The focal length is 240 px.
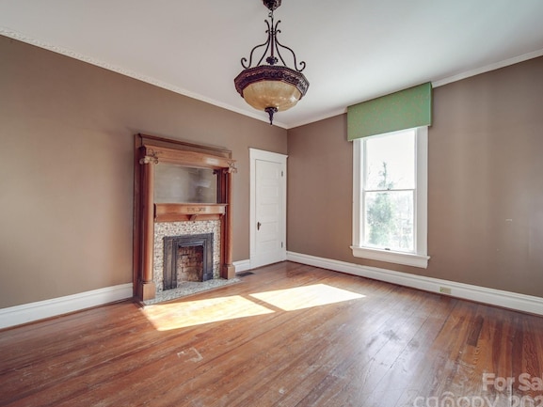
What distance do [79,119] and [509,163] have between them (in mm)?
5099

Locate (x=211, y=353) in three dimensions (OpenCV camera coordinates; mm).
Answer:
(-503, 1271, 2078)

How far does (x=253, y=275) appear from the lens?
425 centimetres

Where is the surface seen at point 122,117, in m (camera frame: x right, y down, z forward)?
(-1.94, -1.13, 3.25)

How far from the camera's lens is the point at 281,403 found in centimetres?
155

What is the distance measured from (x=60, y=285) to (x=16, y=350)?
0.77m

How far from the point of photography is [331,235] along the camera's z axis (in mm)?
4581

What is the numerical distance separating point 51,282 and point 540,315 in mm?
5402

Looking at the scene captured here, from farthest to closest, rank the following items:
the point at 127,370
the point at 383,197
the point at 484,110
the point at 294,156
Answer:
the point at 294,156 → the point at 383,197 → the point at 484,110 → the point at 127,370

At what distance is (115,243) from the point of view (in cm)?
320

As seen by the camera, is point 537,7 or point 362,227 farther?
point 362,227

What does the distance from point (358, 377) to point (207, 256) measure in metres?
2.75

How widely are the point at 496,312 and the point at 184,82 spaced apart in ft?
16.2

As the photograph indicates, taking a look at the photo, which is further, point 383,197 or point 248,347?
point 383,197

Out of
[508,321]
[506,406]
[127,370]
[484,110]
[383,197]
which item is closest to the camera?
[506,406]

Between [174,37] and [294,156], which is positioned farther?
[294,156]

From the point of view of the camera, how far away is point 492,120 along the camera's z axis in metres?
2.92

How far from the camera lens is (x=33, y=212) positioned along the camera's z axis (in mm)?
2664

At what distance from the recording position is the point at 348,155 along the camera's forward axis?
170 inches

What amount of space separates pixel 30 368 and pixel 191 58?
3292mm

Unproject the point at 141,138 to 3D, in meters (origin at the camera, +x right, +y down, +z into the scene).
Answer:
(-1.74, -0.88, 3.34)

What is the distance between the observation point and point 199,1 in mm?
2091

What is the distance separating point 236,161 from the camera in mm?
4316
